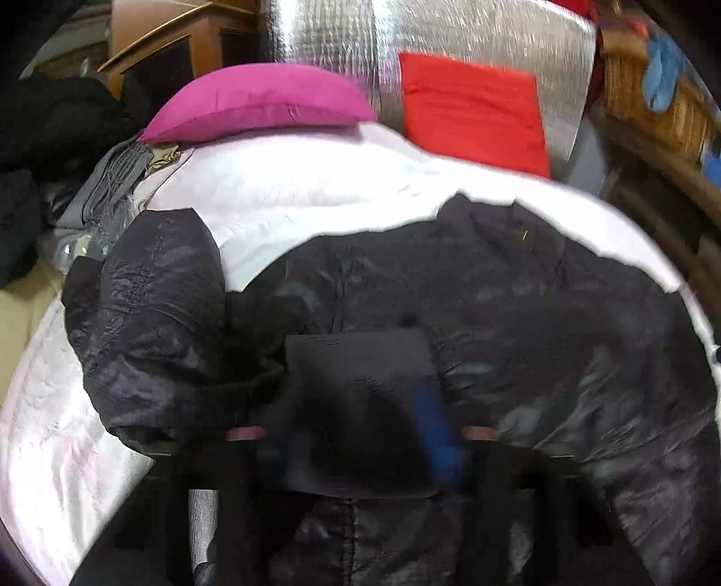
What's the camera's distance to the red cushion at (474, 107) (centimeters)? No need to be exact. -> 36
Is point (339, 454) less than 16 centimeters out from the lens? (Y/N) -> Y.
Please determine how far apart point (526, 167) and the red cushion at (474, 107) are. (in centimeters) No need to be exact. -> 14
